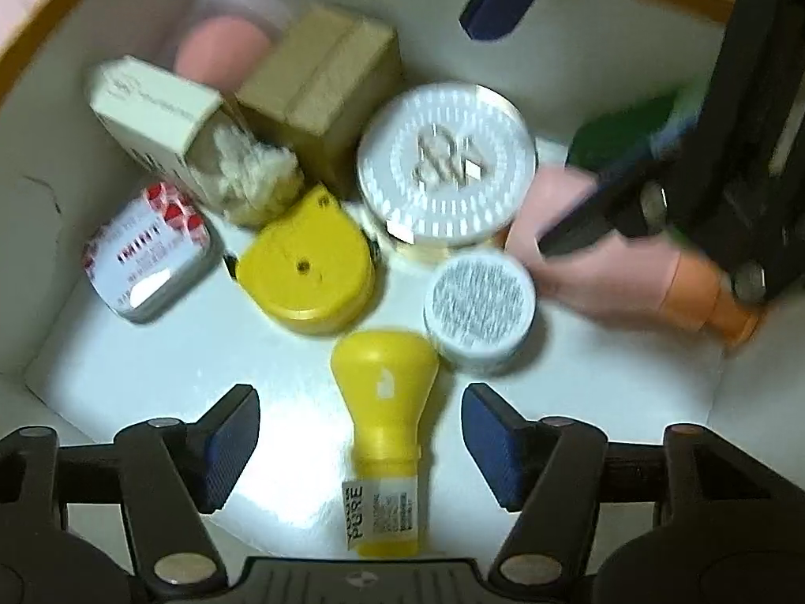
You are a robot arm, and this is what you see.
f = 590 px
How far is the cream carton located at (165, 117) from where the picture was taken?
20.8 cm
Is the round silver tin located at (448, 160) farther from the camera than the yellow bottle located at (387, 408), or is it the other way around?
The round silver tin
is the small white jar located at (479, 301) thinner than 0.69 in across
No
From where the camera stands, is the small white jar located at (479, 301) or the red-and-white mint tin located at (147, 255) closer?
The small white jar
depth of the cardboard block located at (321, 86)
21.7 cm
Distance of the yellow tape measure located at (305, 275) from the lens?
22.9 cm
